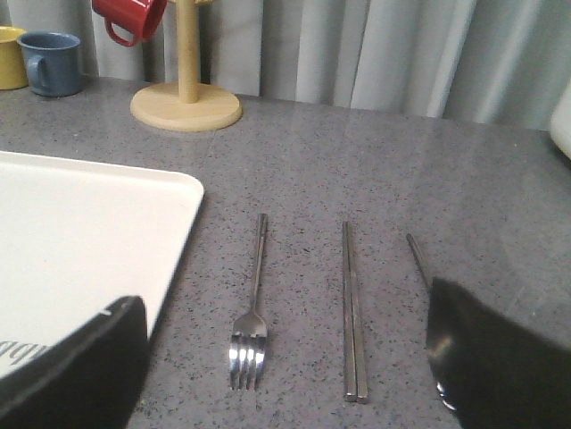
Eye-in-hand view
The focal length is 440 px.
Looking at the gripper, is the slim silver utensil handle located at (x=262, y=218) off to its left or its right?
left
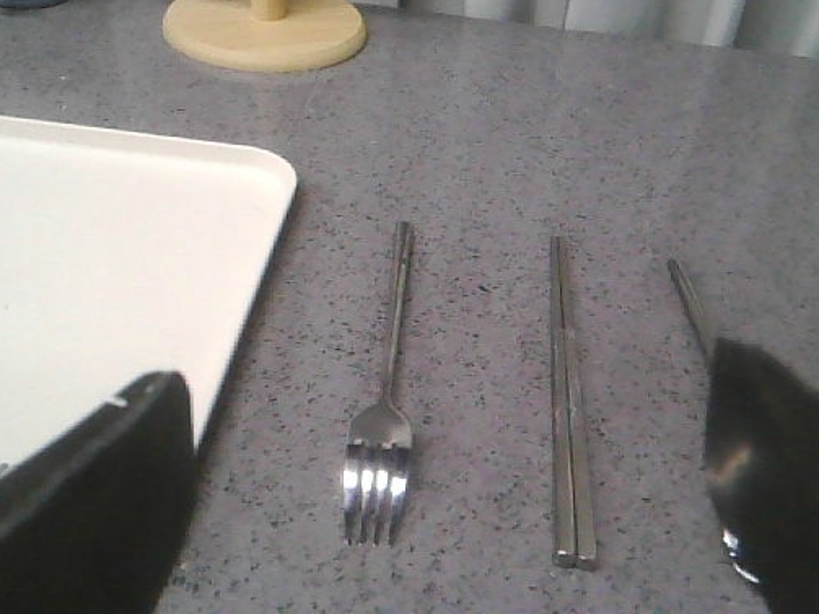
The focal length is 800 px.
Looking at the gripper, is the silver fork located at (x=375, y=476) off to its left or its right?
left
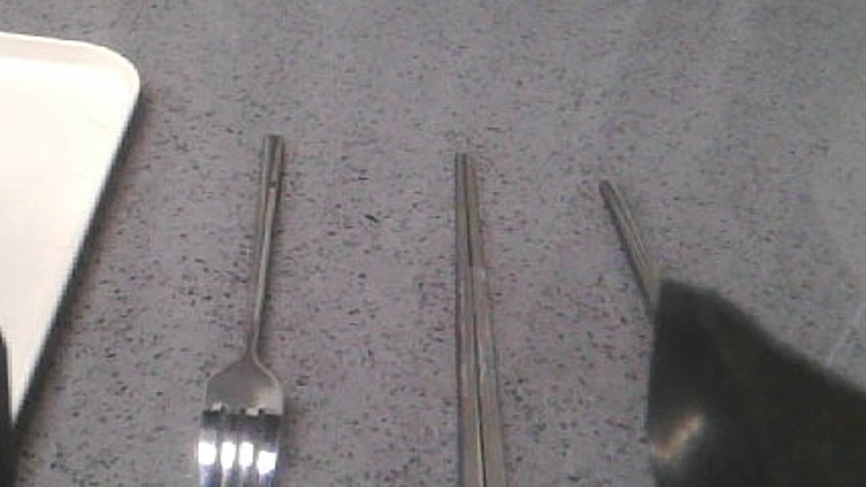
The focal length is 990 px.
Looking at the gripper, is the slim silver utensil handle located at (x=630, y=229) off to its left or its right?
right
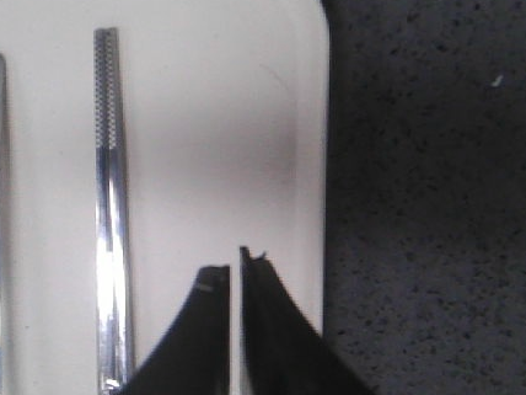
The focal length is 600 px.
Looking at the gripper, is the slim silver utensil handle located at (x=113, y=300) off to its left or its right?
left
